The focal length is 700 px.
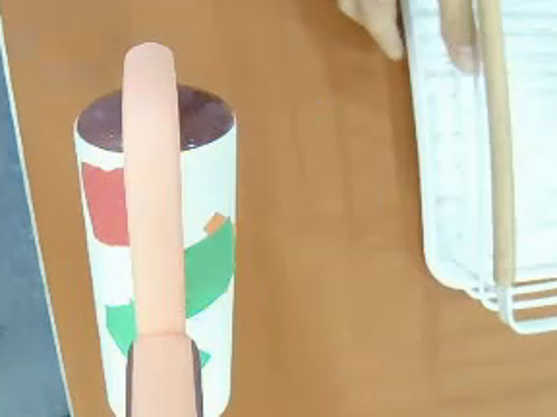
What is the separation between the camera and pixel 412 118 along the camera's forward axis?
53.3cm

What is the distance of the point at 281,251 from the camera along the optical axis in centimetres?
52.4

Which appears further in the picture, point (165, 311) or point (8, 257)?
point (8, 257)

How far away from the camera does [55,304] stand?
0.497 meters

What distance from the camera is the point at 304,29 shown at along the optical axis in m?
0.510

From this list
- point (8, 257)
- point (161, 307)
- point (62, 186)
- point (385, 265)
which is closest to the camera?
point (161, 307)

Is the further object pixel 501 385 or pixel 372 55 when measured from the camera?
pixel 501 385

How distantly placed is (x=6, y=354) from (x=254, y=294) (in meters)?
0.971

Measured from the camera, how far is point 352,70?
520 mm

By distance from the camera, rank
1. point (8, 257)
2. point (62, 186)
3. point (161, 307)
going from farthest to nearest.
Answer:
point (8, 257), point (62, 186), point (161, 307)

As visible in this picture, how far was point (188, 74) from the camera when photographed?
0.499 metres

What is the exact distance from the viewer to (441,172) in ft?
1.767

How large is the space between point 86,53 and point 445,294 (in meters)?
0.332

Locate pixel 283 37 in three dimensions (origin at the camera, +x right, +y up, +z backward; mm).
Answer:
(6, 126, -507)

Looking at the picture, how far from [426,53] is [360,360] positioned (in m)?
0.243

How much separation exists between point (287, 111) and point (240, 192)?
0.226 ft

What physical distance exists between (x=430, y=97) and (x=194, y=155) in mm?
403

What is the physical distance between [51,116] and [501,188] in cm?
31.1

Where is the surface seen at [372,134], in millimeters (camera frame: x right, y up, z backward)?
(71, 57, -527)

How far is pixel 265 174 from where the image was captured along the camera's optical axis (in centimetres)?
51.6

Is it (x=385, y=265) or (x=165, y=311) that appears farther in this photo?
(x=385, y=265)

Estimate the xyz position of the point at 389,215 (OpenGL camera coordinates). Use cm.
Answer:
(8.6, -0.4, -53.7)

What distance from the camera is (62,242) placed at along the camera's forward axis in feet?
1.620
